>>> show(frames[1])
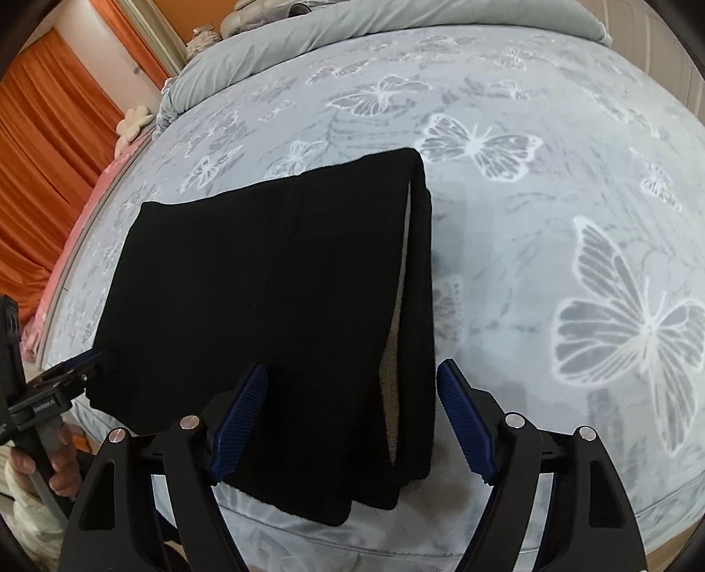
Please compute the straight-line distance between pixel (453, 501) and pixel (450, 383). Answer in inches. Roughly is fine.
3 in.

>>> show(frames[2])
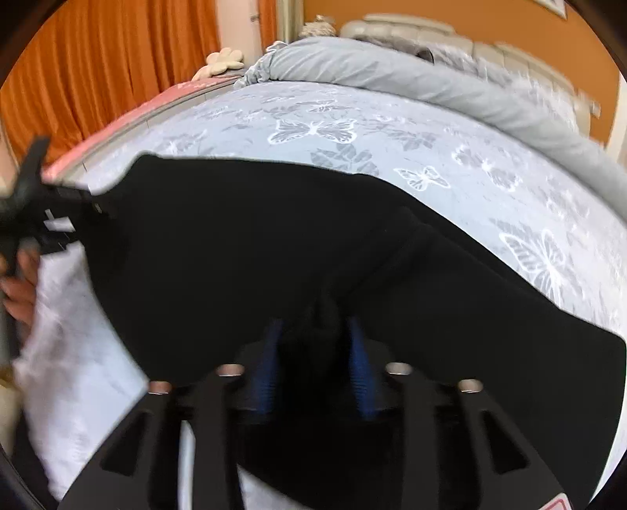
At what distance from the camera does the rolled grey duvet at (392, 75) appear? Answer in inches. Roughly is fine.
23 in.

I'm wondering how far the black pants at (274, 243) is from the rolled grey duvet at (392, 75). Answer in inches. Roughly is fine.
31 in.

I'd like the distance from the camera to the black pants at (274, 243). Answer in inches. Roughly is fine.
7 in.

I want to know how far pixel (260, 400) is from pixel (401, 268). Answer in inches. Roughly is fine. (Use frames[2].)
4 in.

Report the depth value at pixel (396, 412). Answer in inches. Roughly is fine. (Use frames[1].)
4 in.

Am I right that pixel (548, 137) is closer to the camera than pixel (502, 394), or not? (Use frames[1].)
No.

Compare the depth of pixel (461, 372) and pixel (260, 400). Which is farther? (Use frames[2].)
Pixel (461, 372).

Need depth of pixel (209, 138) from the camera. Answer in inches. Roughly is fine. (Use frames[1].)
18 in.

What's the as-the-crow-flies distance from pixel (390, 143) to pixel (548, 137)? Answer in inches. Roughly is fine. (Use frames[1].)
6 in.

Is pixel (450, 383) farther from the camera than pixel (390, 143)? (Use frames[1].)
No.

